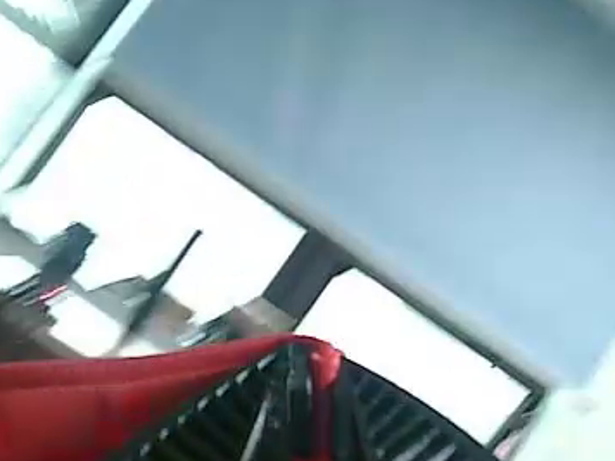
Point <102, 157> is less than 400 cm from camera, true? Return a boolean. true
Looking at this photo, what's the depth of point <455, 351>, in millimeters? about 2620 mm
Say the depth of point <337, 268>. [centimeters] about 257.5 cm
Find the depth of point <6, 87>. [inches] about 95.2 in
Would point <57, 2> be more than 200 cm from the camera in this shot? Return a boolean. true
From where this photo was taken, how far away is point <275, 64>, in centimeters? about 252.3 cm
